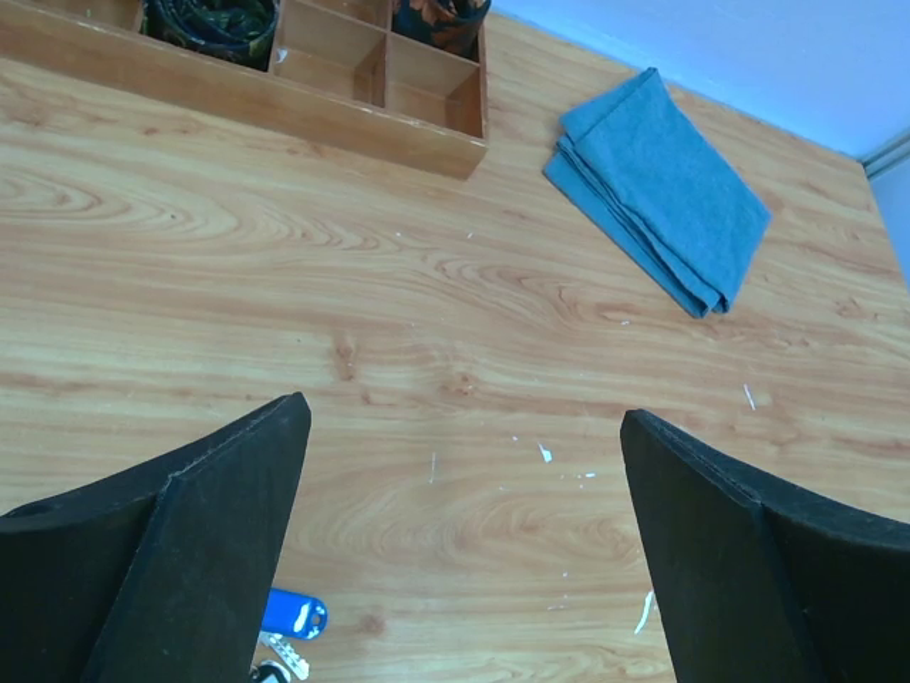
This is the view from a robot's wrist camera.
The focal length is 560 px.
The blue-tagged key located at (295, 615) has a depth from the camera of 312 millimeters.
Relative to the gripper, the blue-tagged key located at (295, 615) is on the left.
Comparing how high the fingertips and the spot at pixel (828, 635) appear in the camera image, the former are higher.
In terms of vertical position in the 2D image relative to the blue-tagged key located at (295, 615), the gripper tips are further up.
